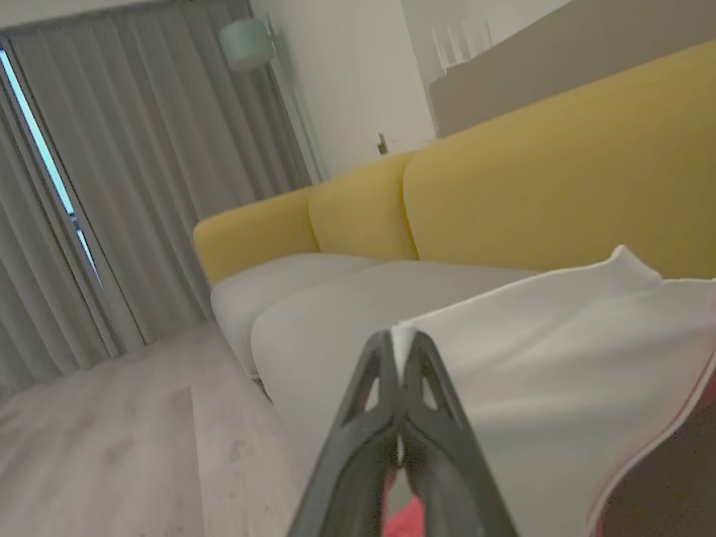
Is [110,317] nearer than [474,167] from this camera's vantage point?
No

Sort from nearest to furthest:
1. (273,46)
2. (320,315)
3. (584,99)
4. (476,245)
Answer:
(584,99), (320,315), (476,245), (273,46)

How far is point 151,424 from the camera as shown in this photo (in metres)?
1.823

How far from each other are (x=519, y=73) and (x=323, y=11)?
140.5 centimetres

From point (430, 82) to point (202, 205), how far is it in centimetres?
203.6

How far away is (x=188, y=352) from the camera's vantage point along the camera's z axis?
270.1 centimetres

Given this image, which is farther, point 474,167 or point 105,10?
point 105,10

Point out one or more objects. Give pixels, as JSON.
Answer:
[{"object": "white cloth", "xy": [577, 366]}]

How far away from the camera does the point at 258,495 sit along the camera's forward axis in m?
1.137

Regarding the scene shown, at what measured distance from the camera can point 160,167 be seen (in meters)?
3.294

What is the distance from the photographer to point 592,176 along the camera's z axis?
85.3cm

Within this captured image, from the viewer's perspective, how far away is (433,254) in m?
1.528

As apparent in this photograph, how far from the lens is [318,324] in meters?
1.056

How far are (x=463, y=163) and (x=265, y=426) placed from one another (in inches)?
37.64

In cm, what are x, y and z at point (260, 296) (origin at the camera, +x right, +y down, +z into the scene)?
(-32.5, 9.7, 168.8)

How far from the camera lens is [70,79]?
10.259 ft

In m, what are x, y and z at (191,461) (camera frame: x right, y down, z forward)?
(-0.479, 0.559, 1.420)

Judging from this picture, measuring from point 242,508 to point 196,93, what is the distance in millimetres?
2907
